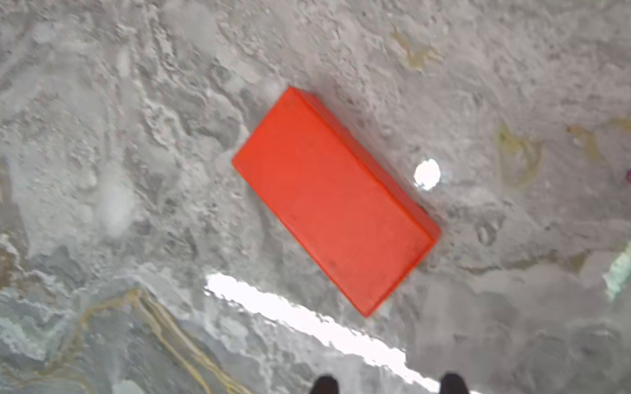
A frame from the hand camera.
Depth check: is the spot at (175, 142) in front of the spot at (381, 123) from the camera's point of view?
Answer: no
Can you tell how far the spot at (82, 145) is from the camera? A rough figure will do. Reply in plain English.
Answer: Maybe 19 cm.
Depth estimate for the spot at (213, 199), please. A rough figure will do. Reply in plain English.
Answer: It's roughly 17 cm from the lens.
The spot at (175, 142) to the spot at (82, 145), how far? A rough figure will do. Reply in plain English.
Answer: Looks like 4 cm.
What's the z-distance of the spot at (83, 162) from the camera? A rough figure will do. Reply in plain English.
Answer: That's 19 cm.
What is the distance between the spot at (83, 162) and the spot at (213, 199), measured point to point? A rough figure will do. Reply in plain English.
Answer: Somewhere around 6 cm.
